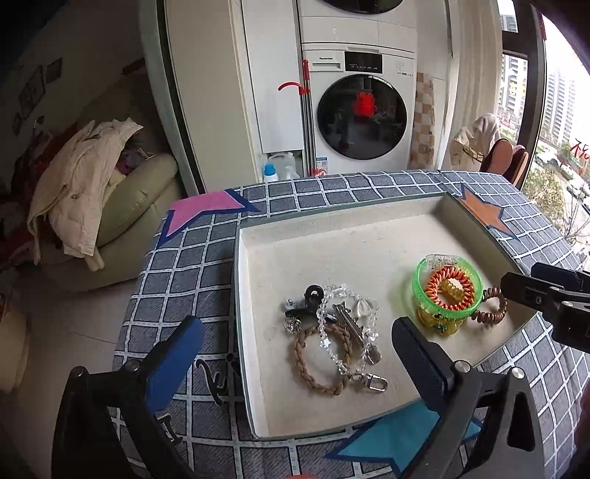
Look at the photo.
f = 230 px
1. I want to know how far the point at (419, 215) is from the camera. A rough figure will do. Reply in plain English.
That's 29 cm.
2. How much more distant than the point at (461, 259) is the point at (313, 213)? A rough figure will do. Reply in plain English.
7 cm behind.
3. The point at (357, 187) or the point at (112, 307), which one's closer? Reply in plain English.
The point at (357, 187) is closest.
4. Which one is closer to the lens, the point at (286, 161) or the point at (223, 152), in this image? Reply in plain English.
The point at (223, 152) is closer to the camera.
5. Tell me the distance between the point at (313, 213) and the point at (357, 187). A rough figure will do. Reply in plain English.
The distance is about 14 cm.
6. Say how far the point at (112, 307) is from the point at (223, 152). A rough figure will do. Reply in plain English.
Estimated: 94 cm.
